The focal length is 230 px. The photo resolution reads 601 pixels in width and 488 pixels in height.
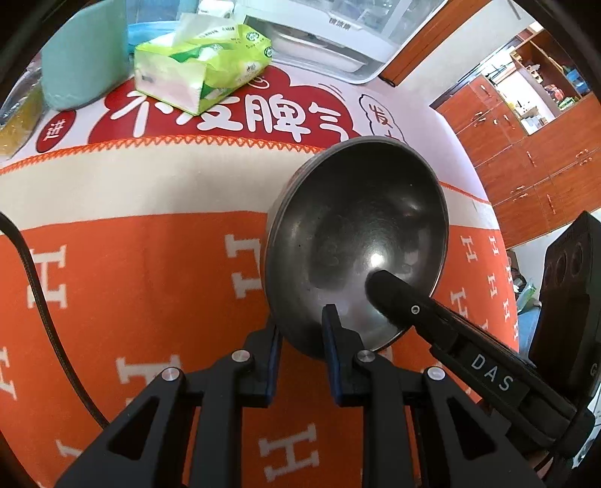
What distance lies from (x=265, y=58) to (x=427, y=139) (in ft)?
1.154

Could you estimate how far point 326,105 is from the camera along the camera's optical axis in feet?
0.843

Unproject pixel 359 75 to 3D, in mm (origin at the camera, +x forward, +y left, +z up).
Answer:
(297, -103, 308)

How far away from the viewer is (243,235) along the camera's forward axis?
162mm

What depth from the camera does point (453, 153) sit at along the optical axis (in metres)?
0.425

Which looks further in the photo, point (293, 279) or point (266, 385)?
point (293, 279)

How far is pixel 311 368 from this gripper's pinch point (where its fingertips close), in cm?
5.4

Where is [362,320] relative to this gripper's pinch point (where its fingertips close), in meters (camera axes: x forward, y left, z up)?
(0.002, -0.039, -0.005)

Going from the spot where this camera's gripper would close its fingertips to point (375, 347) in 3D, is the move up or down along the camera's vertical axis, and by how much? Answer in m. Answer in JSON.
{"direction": "down", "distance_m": 0.020}

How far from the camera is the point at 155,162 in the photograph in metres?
0.147

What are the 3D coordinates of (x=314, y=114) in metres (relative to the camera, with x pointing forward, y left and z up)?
(0.240, -0.018, 0.168)

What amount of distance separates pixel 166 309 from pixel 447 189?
0.427 m

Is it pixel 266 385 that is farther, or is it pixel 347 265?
pixel 347 265

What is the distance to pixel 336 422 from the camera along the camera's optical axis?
0.481 feet

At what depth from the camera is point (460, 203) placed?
343 mm

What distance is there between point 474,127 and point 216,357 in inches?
85.55

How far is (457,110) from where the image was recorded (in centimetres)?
135.1

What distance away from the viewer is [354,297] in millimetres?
137

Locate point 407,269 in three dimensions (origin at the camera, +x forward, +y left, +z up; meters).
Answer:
(0.136, -0.069, -0.009)

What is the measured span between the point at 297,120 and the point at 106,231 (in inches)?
8.43

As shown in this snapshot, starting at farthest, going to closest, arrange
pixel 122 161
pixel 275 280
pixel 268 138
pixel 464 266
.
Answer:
pixel 464 266 → pixel 268 138 → pixel 122 161 → pixel 275 280

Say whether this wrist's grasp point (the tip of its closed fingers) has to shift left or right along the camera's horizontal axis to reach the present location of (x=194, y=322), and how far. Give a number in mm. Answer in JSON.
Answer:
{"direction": "left", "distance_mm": 66}

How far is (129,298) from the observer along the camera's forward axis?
4.59 inches

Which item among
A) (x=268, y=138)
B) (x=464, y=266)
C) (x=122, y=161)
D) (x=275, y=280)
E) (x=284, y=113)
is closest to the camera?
(x=275, y=280)

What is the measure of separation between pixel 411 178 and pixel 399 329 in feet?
0.288

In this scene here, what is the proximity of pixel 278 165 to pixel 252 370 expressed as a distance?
0.169 m

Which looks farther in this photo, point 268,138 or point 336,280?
point 268,138
